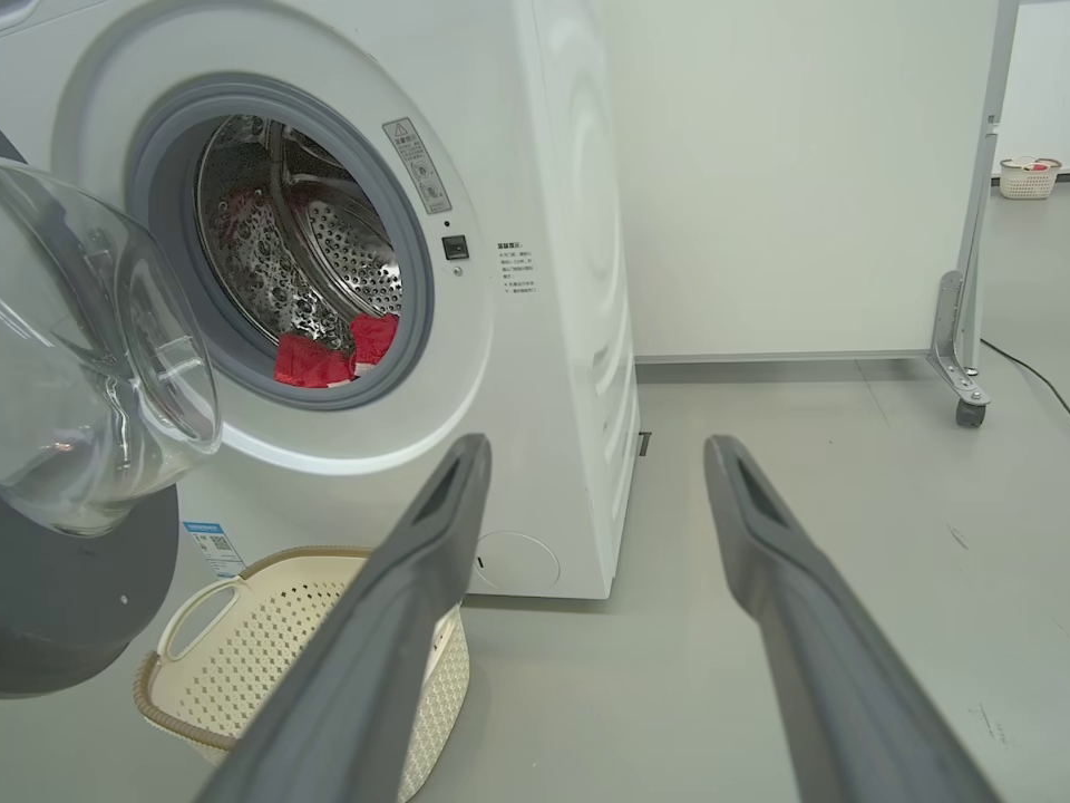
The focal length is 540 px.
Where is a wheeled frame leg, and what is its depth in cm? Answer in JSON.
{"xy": [945, 364], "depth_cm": 98.6}
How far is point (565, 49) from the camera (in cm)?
49.6
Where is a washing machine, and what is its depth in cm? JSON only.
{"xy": [350, 148], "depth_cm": 45.0}
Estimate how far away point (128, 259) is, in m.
0.429
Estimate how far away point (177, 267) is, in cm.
58.6
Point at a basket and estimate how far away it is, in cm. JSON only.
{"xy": [202, 684], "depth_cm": 55.4}
